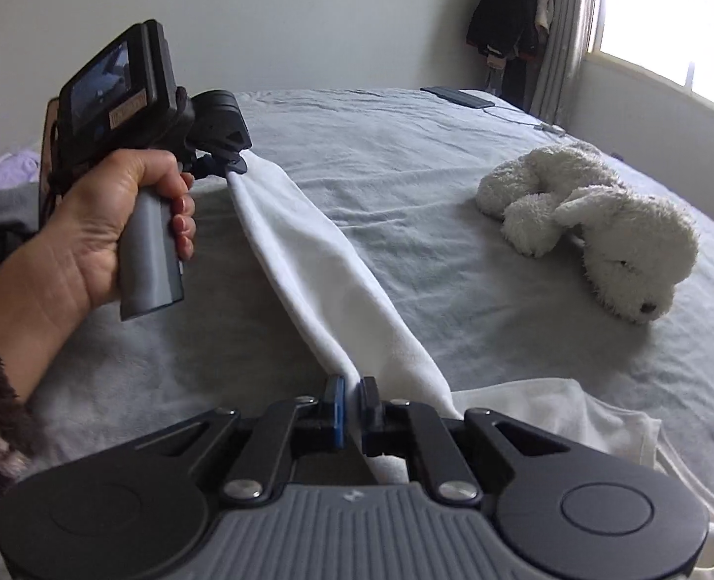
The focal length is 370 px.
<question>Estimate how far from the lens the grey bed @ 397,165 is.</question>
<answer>Looks like 496 mm.</answer>
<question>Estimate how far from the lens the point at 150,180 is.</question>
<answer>Looks like 178 mm.</answer>
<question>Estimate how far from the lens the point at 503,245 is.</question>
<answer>Looks like 349 mm.</answer>
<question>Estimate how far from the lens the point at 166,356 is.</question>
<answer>Looks like 199 mm.</answer>
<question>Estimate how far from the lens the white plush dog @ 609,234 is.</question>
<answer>Looks like 276 mm.</answer>
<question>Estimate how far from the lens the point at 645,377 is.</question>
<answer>Looks like 227 mm.</answer>
